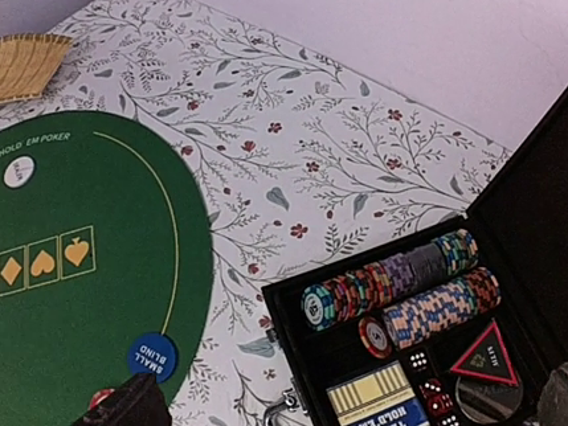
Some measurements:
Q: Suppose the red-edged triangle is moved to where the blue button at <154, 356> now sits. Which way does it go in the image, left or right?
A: Left
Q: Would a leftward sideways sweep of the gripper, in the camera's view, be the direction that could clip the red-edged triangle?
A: No
